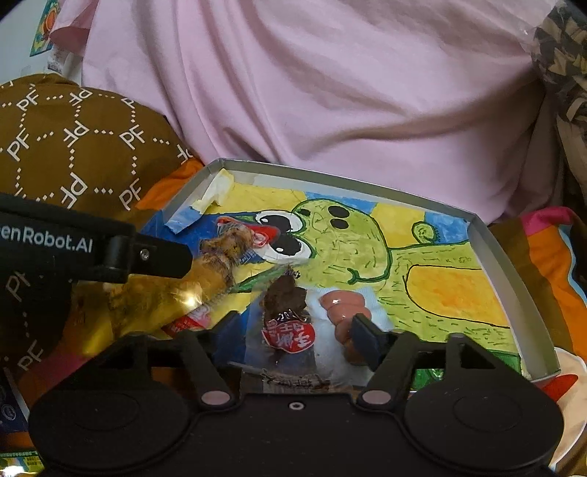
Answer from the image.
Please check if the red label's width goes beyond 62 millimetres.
Nope
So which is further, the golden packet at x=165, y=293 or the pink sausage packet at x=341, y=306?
pink sausage packet
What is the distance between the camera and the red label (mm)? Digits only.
153
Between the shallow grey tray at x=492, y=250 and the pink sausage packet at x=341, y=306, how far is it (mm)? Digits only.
221
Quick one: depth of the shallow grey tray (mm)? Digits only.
265
